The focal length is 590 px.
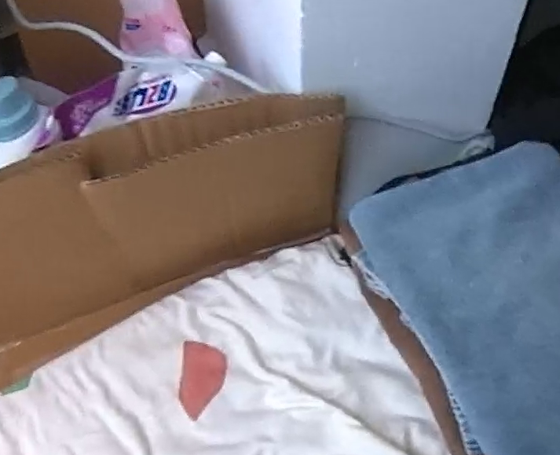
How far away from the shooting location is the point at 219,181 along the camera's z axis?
19.75 inches

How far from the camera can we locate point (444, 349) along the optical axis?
0.39m

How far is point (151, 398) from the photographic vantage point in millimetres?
529

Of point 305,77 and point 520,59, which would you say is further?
point 520,59

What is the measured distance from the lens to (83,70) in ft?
2.28

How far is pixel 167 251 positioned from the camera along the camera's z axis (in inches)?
22.22

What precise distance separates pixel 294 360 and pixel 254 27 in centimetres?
32.4

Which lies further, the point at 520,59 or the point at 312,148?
the point at 520,59

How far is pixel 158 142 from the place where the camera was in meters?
0.48

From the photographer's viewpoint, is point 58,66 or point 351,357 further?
point 58,66

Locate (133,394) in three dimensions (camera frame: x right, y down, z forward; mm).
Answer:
(-145, 154, 534)

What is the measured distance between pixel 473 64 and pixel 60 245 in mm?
423

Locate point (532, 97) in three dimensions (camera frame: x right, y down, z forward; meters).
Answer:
(0.299, -0.171, 0.655)

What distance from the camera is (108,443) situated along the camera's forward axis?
1.665 feet

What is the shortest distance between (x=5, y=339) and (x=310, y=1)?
46.1cm

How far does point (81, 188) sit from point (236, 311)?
7.54 inches

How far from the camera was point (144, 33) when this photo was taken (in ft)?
2.02

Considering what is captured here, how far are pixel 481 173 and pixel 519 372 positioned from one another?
0.597 feet

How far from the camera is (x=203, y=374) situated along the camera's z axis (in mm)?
534

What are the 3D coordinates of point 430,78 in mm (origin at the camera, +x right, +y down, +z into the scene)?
(135, -144, 526)

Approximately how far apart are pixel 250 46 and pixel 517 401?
42.9cm
